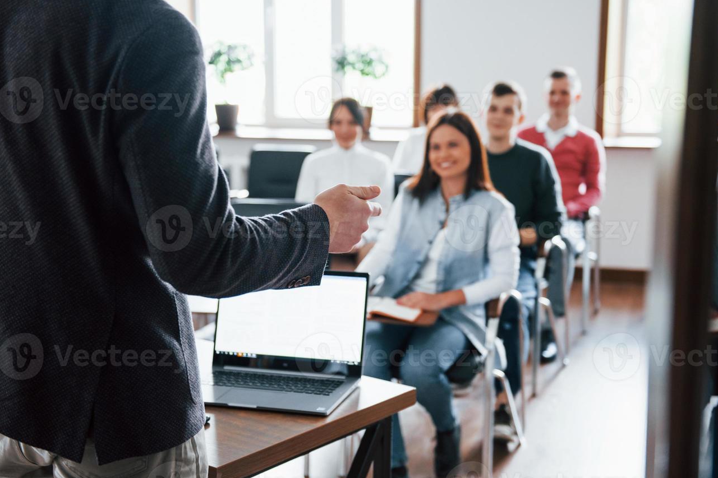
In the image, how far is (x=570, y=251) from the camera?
413 cm

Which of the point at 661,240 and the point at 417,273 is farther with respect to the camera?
the point at 417,273

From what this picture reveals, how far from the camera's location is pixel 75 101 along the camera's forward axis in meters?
0.82

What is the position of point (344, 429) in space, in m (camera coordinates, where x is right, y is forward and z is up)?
(-0.03, 1.36, -0.35)

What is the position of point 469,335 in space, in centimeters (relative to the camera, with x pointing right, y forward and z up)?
(38, 259, -34)

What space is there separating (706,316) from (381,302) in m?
2.19

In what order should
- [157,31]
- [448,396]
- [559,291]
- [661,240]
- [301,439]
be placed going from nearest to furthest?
1. [661,240]
2. [157,31]
3. [301,439]
4. [448,396]
5. [559,291]

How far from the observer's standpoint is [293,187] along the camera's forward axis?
4.62 metres

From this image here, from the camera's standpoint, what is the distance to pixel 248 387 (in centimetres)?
151

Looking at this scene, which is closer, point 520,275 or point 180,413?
point 180,413

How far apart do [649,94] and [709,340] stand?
5.87 metres

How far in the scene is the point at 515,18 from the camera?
5.78 meters

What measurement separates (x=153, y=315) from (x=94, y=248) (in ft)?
0.35

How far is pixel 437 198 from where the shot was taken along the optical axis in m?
2.83

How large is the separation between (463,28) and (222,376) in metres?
4.92

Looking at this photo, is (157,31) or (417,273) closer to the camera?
(157,31)

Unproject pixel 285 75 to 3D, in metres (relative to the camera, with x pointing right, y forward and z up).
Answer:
(-0.65, 6.63, 1.45)

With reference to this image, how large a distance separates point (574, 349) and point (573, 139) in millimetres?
1315

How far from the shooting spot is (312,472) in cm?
269

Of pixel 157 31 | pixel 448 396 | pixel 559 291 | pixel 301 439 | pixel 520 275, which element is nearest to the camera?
pixel 157 31

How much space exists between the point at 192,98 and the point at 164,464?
17.6 inches

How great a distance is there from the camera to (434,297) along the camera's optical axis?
257 cm

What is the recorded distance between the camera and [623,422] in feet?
10.4
